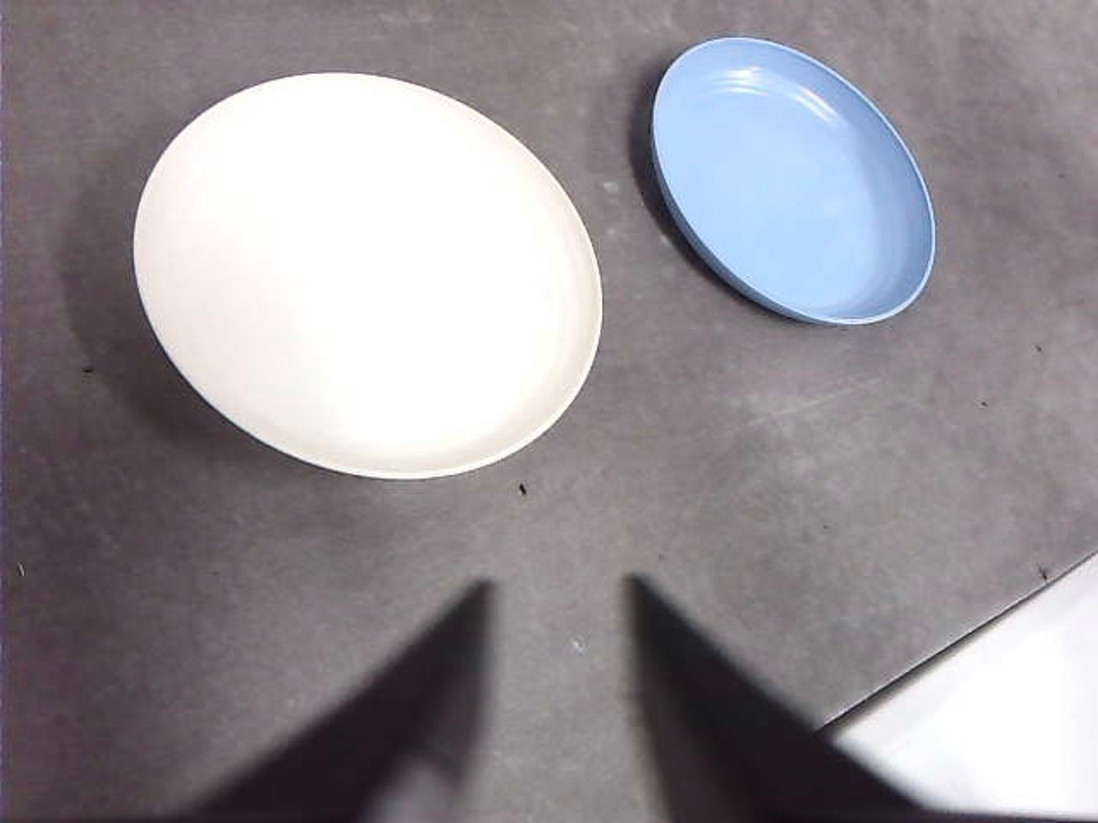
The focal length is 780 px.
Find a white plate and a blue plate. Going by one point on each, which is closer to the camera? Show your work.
White plate: pixel (366, 273), depth ≈ 36.2 cm
Blue plate: pixel (793, 180), depth ≈ 49.5 cm
Depths: 36.2 < 49.5
Answer: white plate
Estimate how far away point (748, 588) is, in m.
0.382
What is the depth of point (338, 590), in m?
0.312
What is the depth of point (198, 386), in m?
0.294
